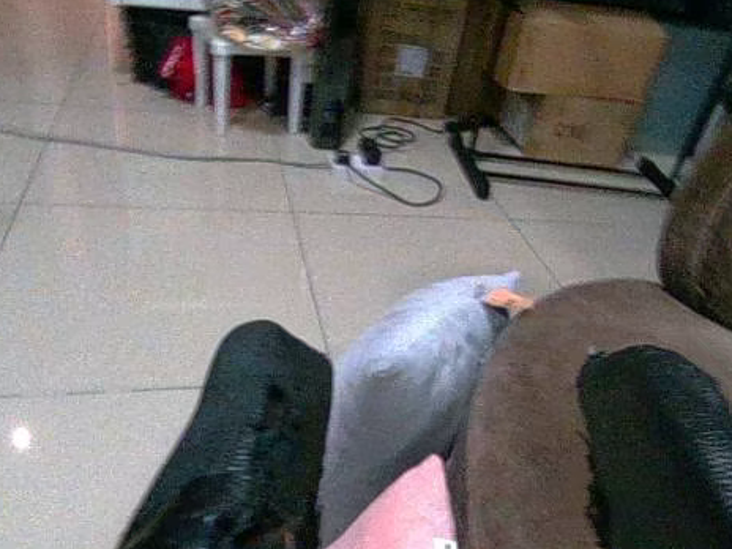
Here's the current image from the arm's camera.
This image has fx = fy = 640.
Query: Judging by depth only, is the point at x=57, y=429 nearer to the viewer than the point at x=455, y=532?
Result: no
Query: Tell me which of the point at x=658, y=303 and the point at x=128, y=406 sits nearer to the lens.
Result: the point at x=658, y=303
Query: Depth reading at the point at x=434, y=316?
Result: 60.0 cm
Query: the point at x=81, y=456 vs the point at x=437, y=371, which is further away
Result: the point at x=81, y=456
